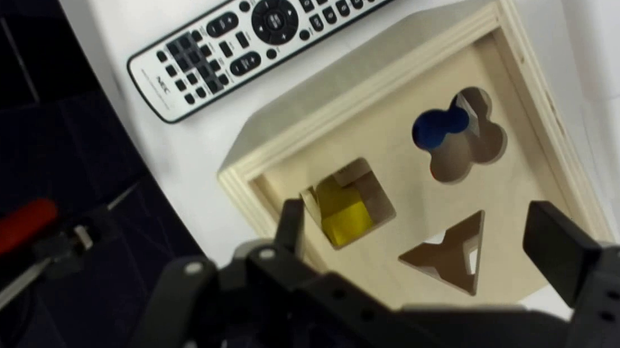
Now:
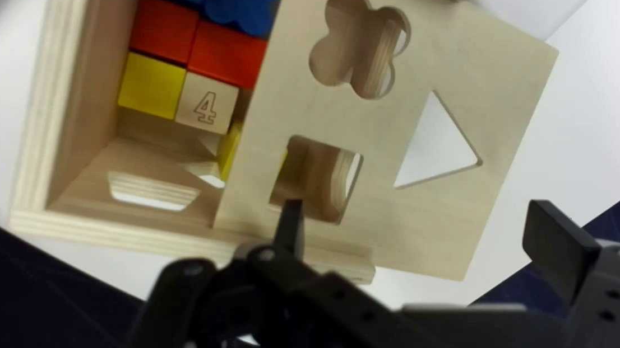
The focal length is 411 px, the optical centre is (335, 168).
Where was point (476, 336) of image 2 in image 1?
on the gripper
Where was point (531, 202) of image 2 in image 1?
on the gripper
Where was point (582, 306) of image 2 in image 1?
on the gripper
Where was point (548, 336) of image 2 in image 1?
on the gripper
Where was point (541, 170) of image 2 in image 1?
out of view
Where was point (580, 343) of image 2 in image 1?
on the gripper
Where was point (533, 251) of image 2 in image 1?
on the gripper
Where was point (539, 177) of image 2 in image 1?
hidden
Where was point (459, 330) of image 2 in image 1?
on the gripper
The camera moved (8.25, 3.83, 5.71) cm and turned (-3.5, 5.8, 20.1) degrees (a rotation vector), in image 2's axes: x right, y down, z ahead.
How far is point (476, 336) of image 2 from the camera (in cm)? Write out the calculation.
Same point in image 1: it moves with the camera, so can't triangulate
Depth by eye ≈ 8.7 cm
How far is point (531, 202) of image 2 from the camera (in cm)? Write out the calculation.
Same point in image 1: it moves with the camera, so can't triangulate
Depth by eye ≈ 15.5 cm
